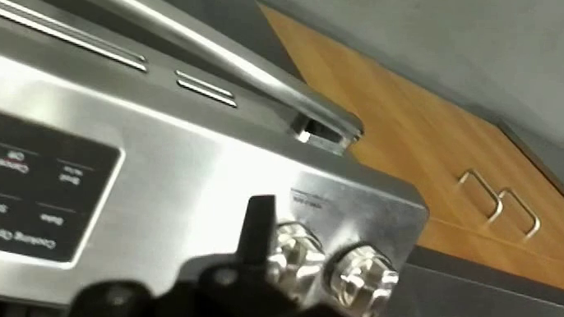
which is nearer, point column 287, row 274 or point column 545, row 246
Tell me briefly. Point column 287, row 274 is the nearer one.
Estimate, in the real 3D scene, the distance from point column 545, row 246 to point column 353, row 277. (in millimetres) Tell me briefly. They're about 660 millimeters apart.
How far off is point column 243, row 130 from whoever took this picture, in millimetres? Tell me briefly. 394 millimeters.
